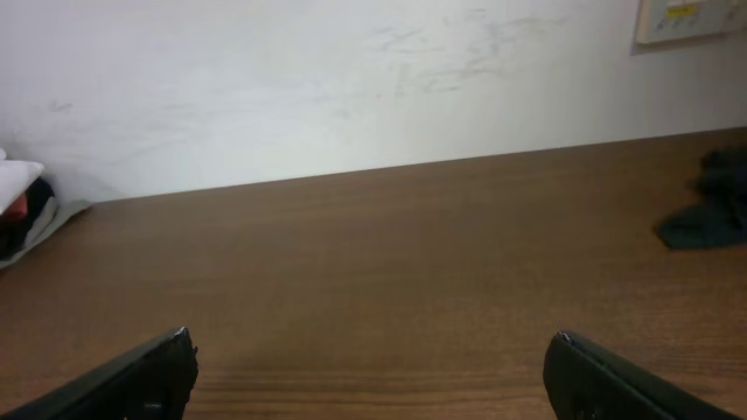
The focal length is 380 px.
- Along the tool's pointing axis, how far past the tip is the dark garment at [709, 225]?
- About 10.3 in
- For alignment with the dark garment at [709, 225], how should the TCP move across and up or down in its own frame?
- 13.2 in to the right, 3.9 in down
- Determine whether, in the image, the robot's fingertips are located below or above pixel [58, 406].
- Above
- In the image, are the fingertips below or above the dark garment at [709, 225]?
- Below
